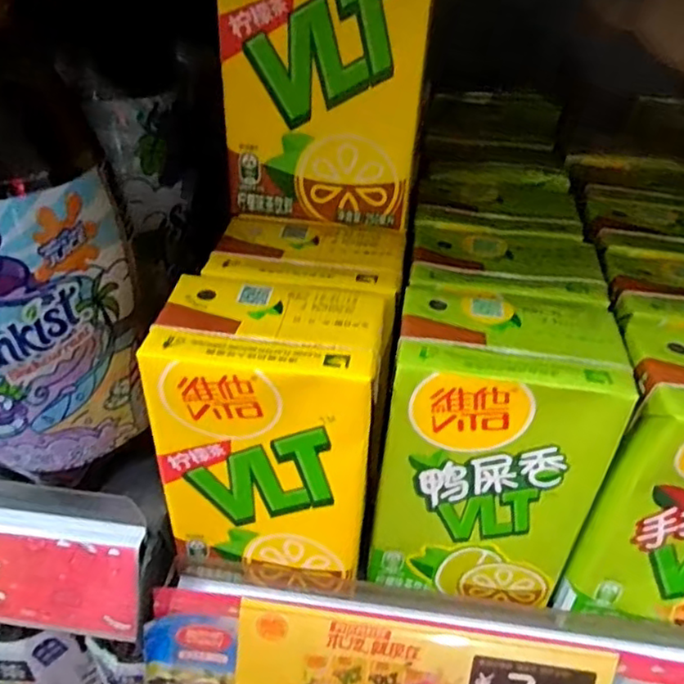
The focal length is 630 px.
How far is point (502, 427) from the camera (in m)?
0.184
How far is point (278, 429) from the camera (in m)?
0.184
